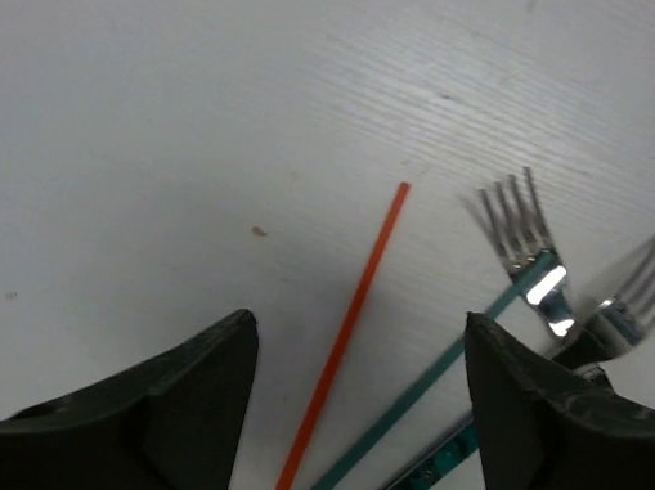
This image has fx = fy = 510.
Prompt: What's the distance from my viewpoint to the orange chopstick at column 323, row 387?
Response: ~9.4 inches.

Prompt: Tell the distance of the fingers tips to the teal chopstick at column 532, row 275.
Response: ~4.3 inches.

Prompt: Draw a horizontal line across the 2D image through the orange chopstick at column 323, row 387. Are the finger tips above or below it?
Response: Above.

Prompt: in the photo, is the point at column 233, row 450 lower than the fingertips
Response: Yep.

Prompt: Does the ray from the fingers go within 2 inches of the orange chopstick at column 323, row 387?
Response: Nope.

